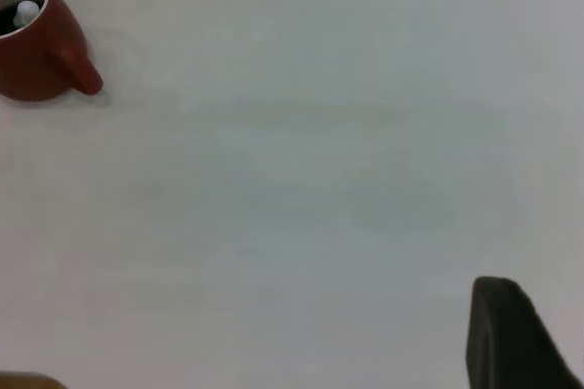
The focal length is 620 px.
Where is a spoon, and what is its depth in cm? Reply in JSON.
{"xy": [27, 9], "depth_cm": 53.1}
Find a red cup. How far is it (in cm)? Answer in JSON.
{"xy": [33, 55], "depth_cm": 51.3}
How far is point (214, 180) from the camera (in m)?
0.529
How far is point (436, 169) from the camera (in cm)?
53.6
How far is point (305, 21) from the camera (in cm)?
61.5
